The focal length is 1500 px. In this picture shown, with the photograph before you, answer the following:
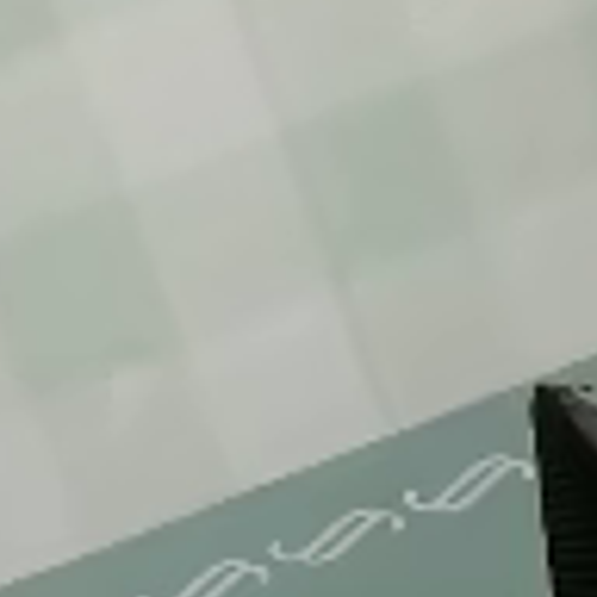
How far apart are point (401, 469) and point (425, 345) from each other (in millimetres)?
31

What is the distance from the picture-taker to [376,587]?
0.365 metres

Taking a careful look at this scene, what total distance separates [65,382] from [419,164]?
98 mm

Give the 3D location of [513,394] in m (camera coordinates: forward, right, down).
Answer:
(0.363, 0.051, 0.023)

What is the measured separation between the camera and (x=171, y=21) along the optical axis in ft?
1.122

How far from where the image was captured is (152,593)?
36.0 centimetres

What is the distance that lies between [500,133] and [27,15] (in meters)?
0.114

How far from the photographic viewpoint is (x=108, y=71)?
34.2 cm

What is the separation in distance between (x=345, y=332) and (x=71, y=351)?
6.4 cm

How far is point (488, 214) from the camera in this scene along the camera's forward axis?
1.165ft

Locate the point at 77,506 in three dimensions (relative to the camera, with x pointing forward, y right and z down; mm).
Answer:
(355, -52, 49)

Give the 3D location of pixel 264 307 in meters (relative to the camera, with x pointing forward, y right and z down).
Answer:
(0.353, -0.008, 0.002)

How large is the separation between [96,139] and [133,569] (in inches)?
4.03

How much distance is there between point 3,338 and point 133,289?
3.2 centimetres

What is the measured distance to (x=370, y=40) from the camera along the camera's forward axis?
1.138 feet

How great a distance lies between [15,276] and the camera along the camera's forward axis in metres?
0.346

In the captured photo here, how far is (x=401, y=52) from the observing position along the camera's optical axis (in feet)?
1.142

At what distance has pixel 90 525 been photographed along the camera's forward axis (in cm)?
35.6
